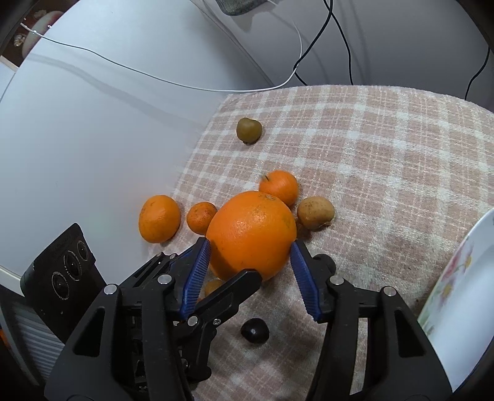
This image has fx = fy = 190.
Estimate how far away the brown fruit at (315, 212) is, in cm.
14.8
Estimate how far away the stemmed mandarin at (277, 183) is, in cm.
17.1
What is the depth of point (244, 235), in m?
0.111
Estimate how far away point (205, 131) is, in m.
0.327
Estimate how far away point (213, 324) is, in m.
0.088
